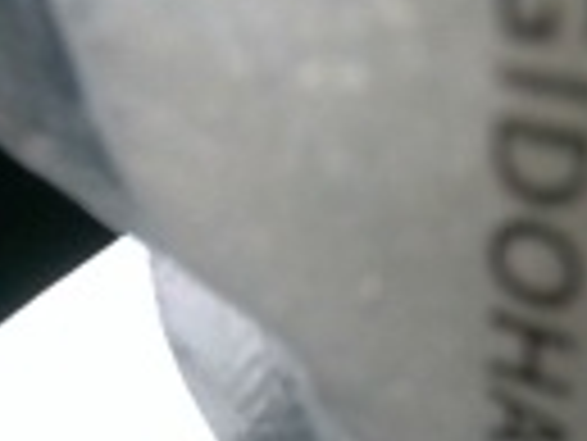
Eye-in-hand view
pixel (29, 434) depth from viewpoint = 34 cm
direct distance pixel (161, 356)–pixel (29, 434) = 5 cm
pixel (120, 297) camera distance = 37 cm
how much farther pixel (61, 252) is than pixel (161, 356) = 8 cm
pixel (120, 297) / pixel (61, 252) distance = 6 cm
